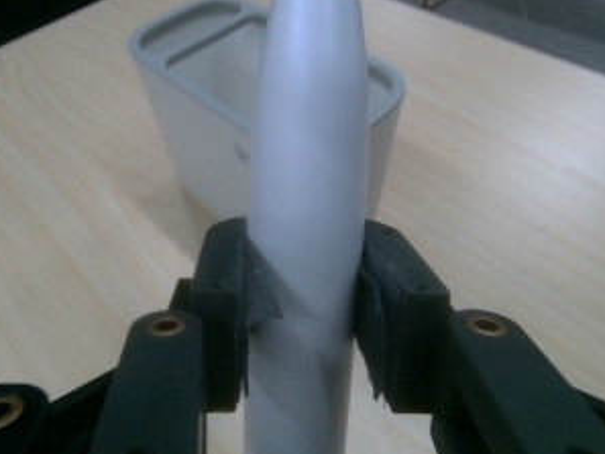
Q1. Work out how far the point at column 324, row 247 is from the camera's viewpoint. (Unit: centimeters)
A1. 8.8 cm

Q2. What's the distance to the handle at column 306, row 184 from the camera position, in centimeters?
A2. 8.5 cm

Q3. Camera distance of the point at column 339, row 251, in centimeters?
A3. 8.9 cm

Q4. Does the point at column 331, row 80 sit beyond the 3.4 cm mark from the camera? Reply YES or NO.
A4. YES

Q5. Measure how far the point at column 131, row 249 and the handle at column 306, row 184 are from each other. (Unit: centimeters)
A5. 23.7 cm

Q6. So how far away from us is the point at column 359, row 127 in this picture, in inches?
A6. 3.4 in

